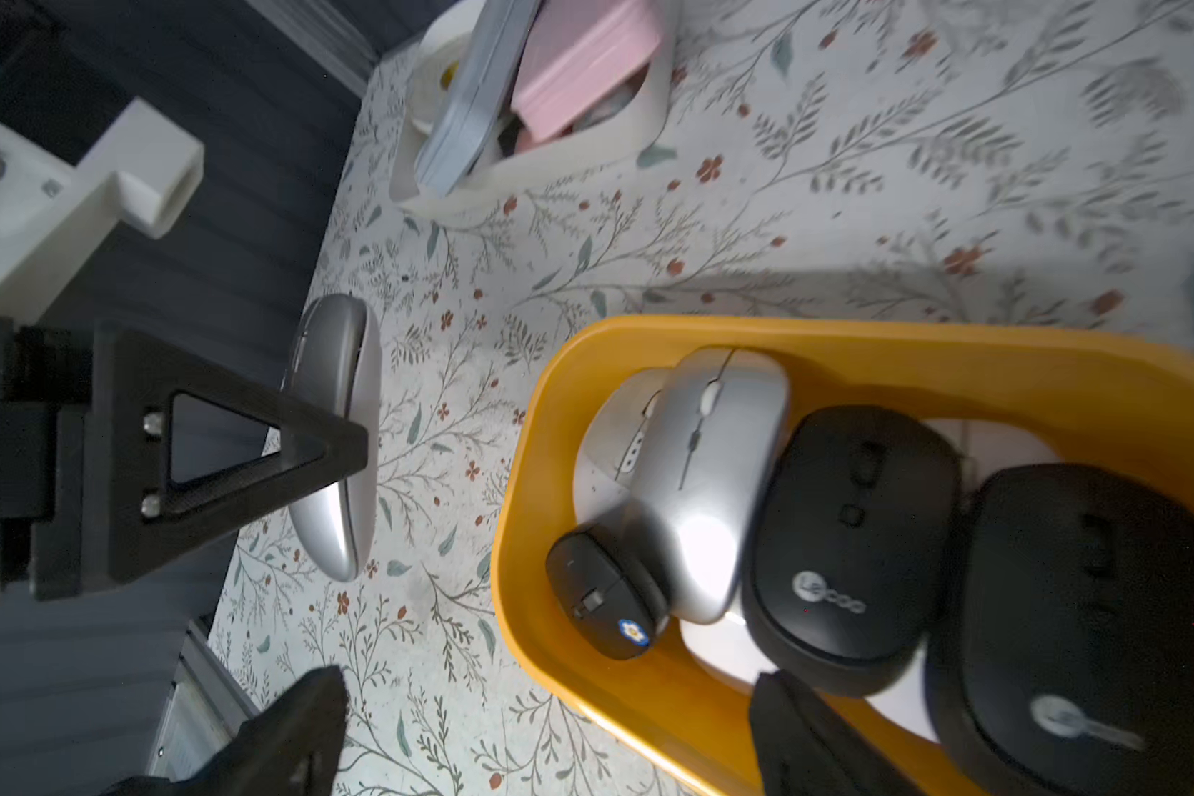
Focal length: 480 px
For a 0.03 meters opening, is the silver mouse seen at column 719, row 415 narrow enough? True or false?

false

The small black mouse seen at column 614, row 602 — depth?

0.194 meters

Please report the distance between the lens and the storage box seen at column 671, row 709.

0.207 meters

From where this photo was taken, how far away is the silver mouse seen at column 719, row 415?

0.200 meters

